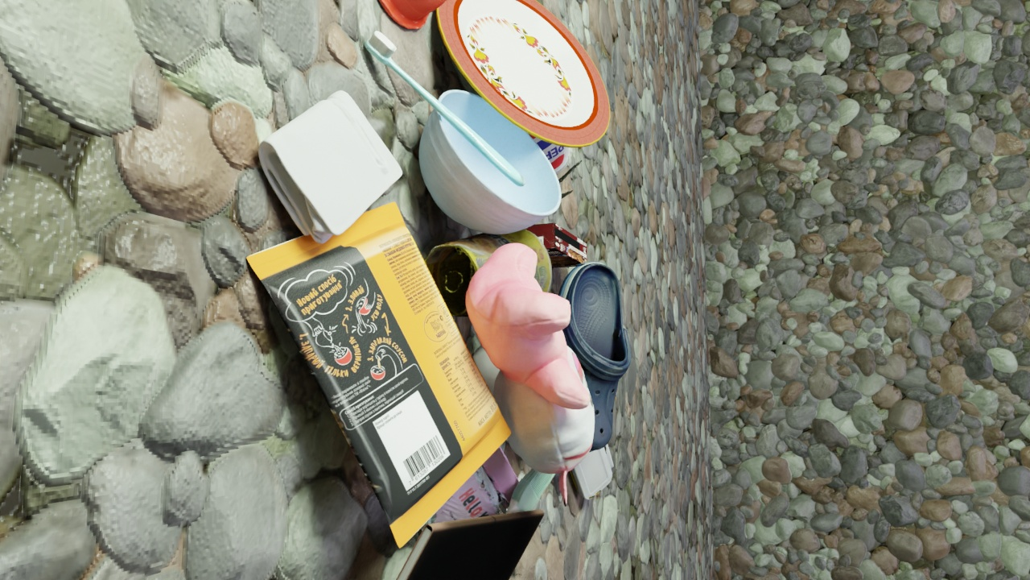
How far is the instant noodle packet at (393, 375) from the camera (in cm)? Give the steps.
Edges: (283, 242), (429, 521)
Physical size: about 23.7 cm
Size in pixels = sqrt((429 - 283)^2 + (521 - 242)^2) = 315 px
Focal length: about 740 px
Depth = focal length * physical size / size in pixels = 740 * 23.7 / 315 = 55.7 cm
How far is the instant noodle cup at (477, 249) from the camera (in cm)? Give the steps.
Edges: (436, 285), (547, 251)
Physical size: about 11.3 cm
Size in pixels = sqrt((547 - 436)^2 + (285 - 251)^2) = 116 px
Depth = focal length * physical size / size in pixels = 740 * 11.3 / 116 = 72.1 cm
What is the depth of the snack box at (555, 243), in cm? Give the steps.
Edges: (545, 223), (575, 265)
Physical size: about 6.9 cm
Size in pixels = sqrt((575 - 545)^2 + (265 - 223)^2) = 52 px
Depth = focal length * physical size / size in pixels = 740 * 6.9 / 52 = 98.2 cm
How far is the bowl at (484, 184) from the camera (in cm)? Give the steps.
Edges: (476, 95), (477, 232)
Physical size: about 13.1 cm
Size in pixels = sqrt((477 - 476)^2 + (232 - 95)^2) = 137 px
Depth = focal length * physical size / size in pixels = 740 * 13.1 / 137 = 70.8 cm
